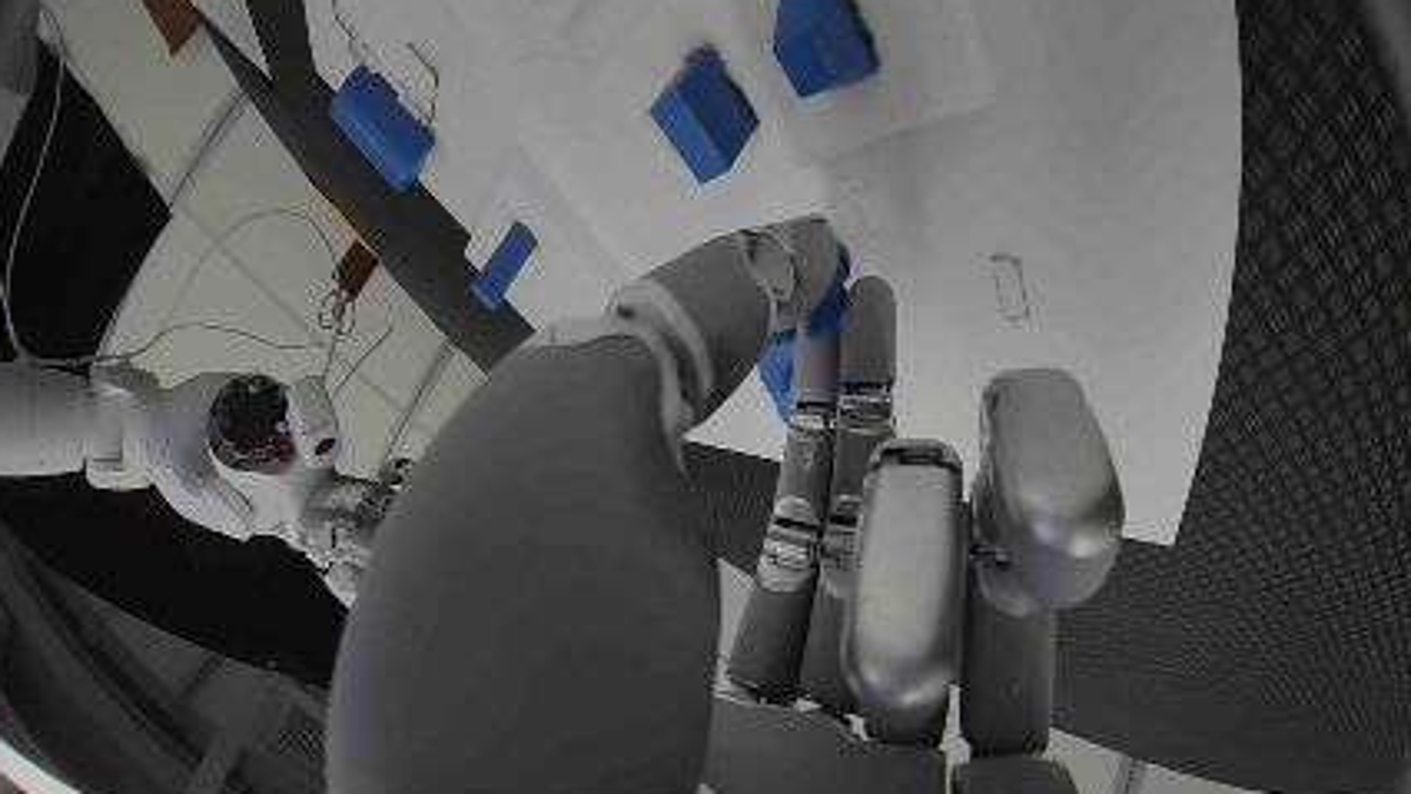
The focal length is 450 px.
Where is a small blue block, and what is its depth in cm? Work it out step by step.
Position in the image: (702, 107)
Edges: (678, 77), (735, 159)
Size in pixels = sqrt((735 - 678)**2 + (159 - 77)**2) = 100 px
Real size ~ 2.1 cm
Distance from the camera = focal length * real size / size in pixels = 450 * 2.1 / 100 = 9.4 cm
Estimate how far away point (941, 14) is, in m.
0.064
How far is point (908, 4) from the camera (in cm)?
6.6
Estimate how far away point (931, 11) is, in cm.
6.5
